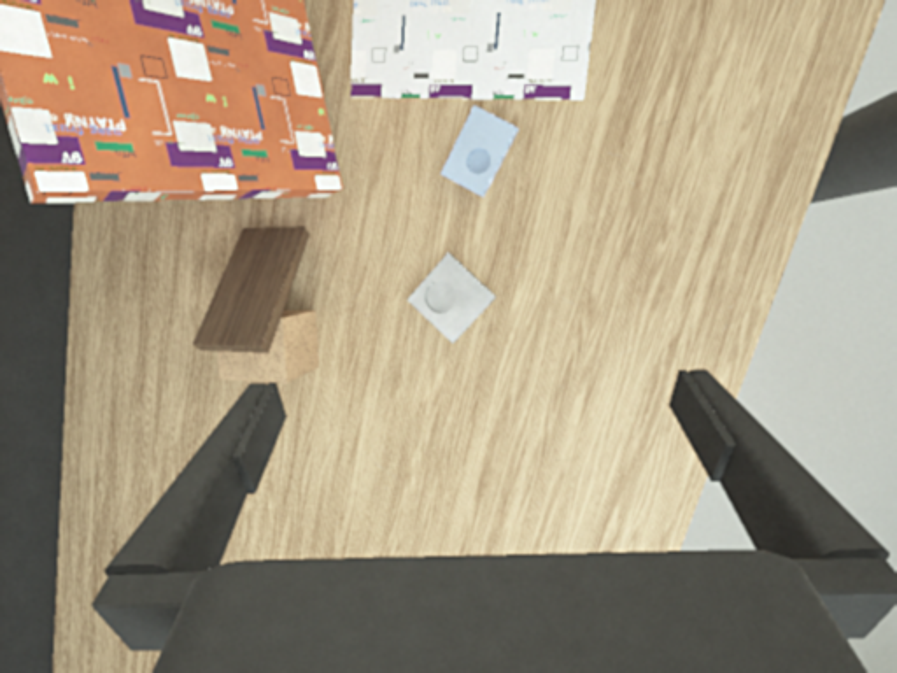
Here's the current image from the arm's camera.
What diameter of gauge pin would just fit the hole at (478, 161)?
22 mm.
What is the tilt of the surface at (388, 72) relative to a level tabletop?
0 degrees.
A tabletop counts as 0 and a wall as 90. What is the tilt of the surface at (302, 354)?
90 degrees.
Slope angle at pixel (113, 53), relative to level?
59 degrees.
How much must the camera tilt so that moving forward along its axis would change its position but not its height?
74 degrees.
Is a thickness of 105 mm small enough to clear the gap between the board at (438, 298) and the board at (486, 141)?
No.
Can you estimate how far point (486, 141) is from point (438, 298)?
146 mm.
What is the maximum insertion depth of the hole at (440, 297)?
7 mm.
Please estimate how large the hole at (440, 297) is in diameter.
30 mm.
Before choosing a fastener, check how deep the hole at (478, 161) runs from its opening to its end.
7 mm.
